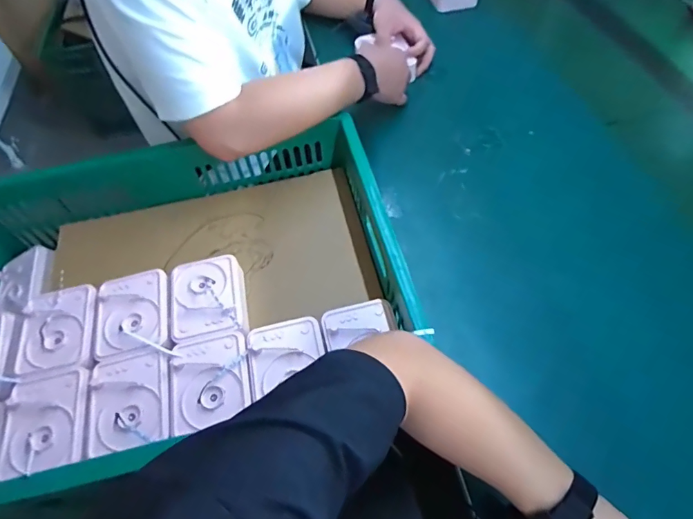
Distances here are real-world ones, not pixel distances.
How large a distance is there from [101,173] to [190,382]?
0.412 metres

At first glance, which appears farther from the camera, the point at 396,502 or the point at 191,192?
the point at 191,192

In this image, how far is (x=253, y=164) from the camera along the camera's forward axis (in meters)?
0.759

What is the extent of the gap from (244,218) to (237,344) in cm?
24.9

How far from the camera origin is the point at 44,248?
2.377 ft

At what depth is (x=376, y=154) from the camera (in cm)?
70.1

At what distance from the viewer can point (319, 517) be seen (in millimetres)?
249

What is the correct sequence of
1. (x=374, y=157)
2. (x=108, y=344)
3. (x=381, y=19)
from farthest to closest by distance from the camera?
(x=381, y=19) → (x=374, y=157) → (x=108, y=344)

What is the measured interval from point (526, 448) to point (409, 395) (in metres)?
0.102

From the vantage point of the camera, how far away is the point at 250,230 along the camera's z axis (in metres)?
0.702

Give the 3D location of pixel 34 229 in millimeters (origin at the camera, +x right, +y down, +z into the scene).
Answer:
(-536, -52, 721)

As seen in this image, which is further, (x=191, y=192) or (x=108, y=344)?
(x=191, y=192)

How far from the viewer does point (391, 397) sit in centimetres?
33.9

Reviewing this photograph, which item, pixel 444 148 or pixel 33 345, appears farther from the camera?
pixel 444 148

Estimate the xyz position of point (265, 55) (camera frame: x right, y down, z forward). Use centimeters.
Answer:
(-14.8, -37.6, 77.1)

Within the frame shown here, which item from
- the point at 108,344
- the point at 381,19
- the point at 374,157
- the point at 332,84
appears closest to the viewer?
the point at 108,344

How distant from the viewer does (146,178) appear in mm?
721

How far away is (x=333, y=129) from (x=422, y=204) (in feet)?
0.639

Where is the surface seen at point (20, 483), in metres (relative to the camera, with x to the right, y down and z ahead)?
(-0.319, 0.220, 0.412)

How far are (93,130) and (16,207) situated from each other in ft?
4.549

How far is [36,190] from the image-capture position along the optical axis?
27.22 inches

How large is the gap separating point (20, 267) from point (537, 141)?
0.901 metres

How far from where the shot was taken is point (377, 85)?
0.681m
